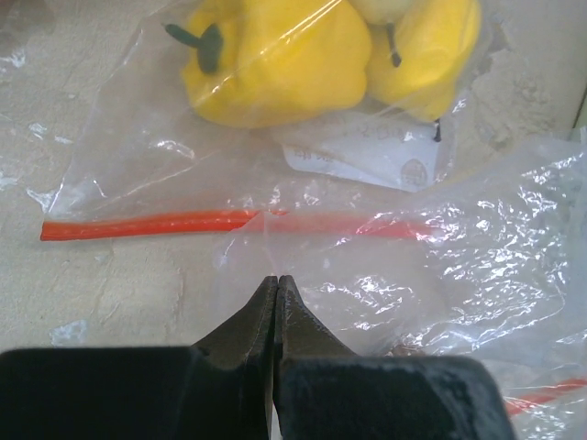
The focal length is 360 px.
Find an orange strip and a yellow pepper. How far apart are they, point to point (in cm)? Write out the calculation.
Orange strip: at (203, 220), depth ≈ 20.0 cm
Yellow pepper: at (273, 61), depth ≈ 14.3 cm
Difference across the image ≈ 7.7 cm
Depth difference = 20.0 - 14.3 = 5.7 cm
Total distance = sqrt(difference across the image^2 + depth difference^2) = sqrt(7.7^2 + 5.7^2) = 9.6 cm
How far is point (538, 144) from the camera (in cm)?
32.7
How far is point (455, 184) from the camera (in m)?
0.29
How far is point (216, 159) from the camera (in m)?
0.20
